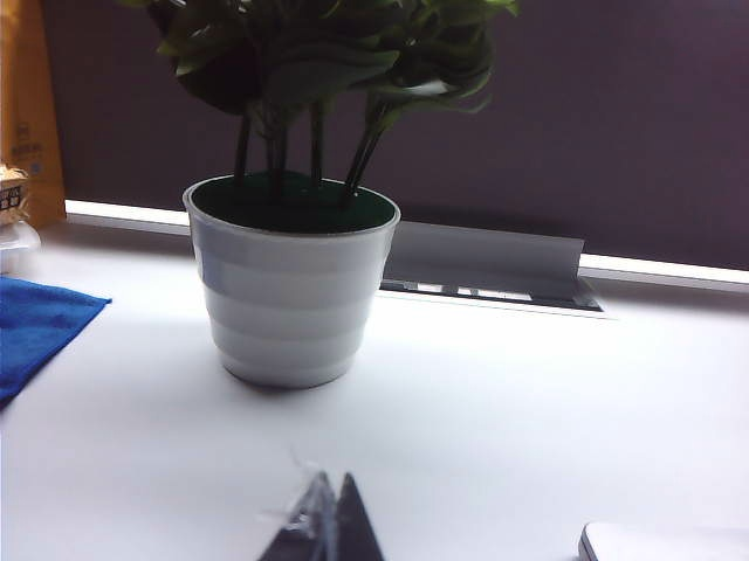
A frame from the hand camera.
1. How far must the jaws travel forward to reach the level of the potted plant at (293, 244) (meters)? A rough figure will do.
0.24 meters
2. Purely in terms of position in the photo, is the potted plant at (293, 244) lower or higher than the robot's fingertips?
higher
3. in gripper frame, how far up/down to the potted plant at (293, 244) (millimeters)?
down 65 millimeters
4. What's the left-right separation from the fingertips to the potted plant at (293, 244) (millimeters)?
left 52 millimeters
